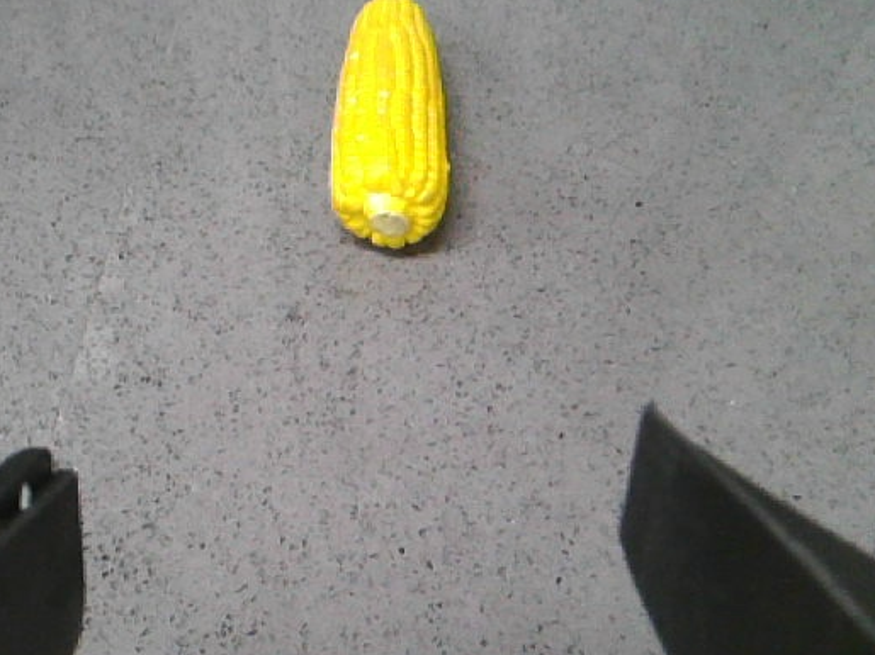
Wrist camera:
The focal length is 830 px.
gripper pushed 6 inches where it points... still short of the corn? Return a boolean.
True

To get my fingers lined up with the corn, which way and how far do I move sideways? Give it in inches. Answer in a sentence.
It comes to 0.8 inches to the right.

